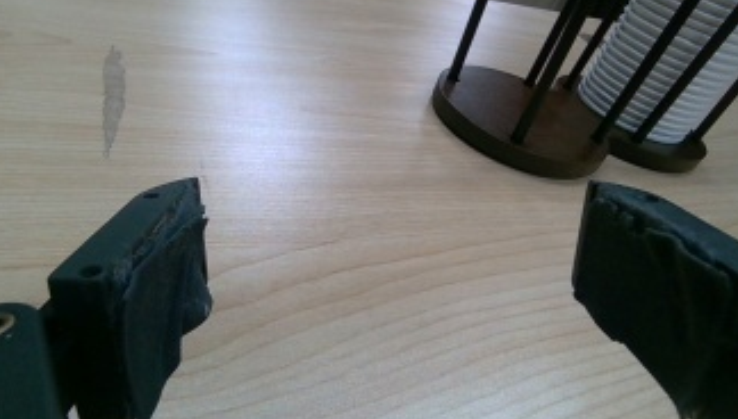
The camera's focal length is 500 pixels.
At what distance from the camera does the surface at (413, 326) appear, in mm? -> 166
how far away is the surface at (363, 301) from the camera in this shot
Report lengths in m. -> 0.167
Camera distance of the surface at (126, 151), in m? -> 0.188
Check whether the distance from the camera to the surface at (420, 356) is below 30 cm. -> Yes
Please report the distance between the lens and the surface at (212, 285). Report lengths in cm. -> 15.3
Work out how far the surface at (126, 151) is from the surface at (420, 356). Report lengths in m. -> 0.134
